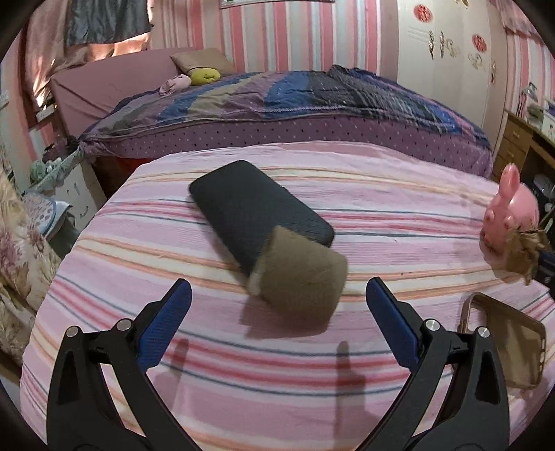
**Estimate depth: the surface at (x=106, y=273). In mm, please. Answer in JSON.**
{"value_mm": 156}

**How far does the surface at (x=327, y=149) lie from the point of view of this shot? In mm, please. Answer in JSON.**
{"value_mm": 269}

**Depth check: which is nearer the camera, the surface at (x=127, y=207) or the surface at (x=150, y=88)? Answer in JSON.**
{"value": "surface at (x=127, y=207)"}

**Which one is more distant from the lens: the surface at (x=161, y=219) or the surface at (x=273, y=325)? Answer in JSON.**
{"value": "surface at (x=161, y=219)"}

**How far does the surface at (x=161, y=219) sit from the surface at (x=156, y=194)? In mm, please. Answer in JSON.**
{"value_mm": 53}

**I want to know how far the surface at (x=127, y=207) is from the surface at (x=106, y=273). In mm, please. Answer in JSON.**
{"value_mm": 102}

